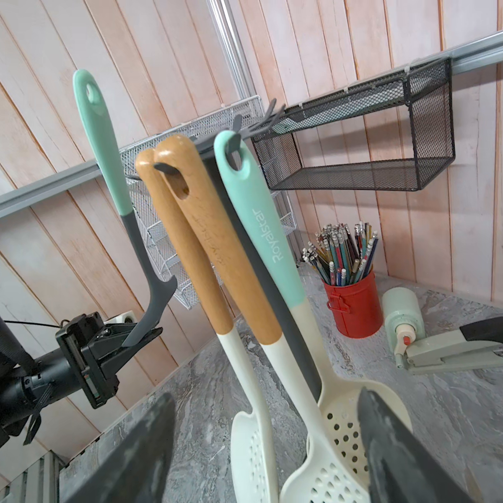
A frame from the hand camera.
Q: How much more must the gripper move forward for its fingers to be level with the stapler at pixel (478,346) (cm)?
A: 24.0 cm
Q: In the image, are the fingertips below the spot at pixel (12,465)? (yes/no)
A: No
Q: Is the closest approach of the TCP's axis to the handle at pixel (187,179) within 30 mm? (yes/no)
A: No
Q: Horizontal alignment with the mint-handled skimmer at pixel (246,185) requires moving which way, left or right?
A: Left
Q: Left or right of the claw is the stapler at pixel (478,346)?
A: Right
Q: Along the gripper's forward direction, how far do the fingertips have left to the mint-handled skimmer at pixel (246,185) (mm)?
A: 86 mm
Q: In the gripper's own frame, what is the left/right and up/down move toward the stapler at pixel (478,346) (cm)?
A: Right: 29.5 cm / down: 20.9 cm
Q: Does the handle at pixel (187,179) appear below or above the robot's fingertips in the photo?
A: Above
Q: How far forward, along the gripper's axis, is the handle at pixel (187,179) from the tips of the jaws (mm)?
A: 81 mm
